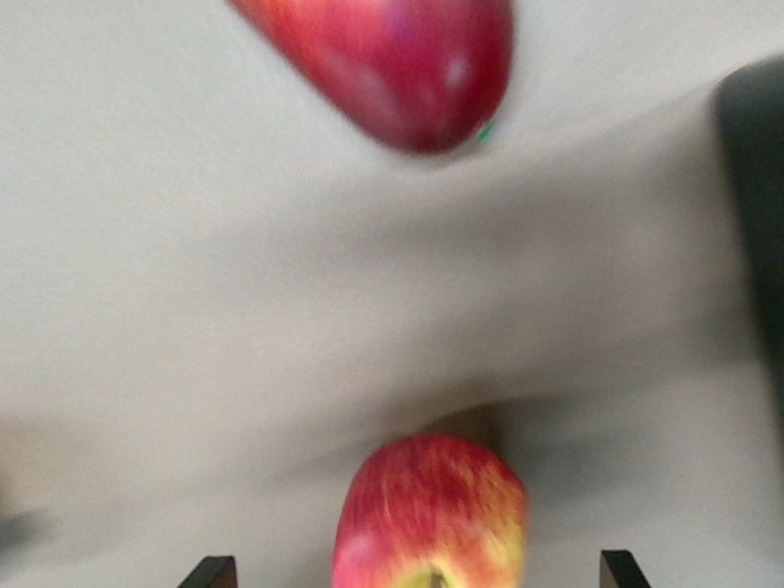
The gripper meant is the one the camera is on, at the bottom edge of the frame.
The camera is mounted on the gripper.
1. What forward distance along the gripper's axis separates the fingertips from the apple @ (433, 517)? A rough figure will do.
3 centimeters
